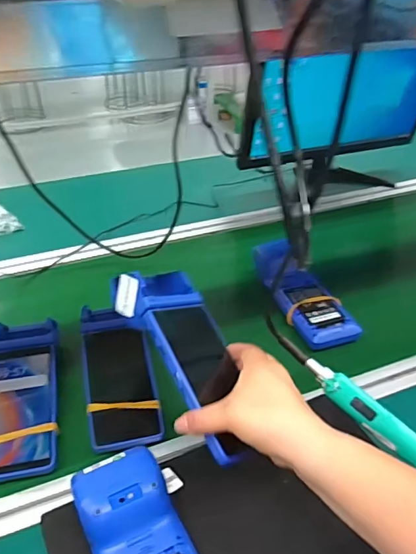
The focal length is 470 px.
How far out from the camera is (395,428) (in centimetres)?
46.8

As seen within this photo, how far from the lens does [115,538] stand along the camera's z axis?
400mm

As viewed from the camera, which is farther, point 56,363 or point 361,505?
point 56,363

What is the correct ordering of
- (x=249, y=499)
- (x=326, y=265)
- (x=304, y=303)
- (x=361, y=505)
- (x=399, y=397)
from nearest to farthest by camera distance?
(x=361, y=505) < (x=249, y=499) < (x=399, y=397) < (x=304, y=303) < (x=326, y=265)

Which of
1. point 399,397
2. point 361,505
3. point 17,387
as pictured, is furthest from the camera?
point 399,397

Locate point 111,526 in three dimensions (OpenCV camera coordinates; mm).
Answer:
(-84, 216, 401)

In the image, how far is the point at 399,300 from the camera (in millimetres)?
1531

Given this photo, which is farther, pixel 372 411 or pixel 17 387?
pixel 17 387

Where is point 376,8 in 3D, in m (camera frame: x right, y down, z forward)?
(0.298, -0.472, 0.863)

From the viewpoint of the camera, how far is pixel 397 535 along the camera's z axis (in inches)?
13.46

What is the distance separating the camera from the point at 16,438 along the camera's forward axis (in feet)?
1.69

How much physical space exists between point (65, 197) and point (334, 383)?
3.131 feet

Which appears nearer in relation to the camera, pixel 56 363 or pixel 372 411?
pixel 372 411

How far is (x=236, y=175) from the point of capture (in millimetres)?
976

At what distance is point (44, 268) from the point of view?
807 millimetres

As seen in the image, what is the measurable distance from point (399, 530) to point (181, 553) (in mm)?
185

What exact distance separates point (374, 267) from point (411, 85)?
68.4 centimetres

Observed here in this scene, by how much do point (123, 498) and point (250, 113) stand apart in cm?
73.9

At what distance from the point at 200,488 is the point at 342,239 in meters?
1.19

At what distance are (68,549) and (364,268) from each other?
1.32 m

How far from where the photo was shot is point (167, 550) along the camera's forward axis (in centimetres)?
40.6

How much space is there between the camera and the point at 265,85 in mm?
852

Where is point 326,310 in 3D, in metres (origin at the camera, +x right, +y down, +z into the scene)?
(0.172, 0.050, 0.689)
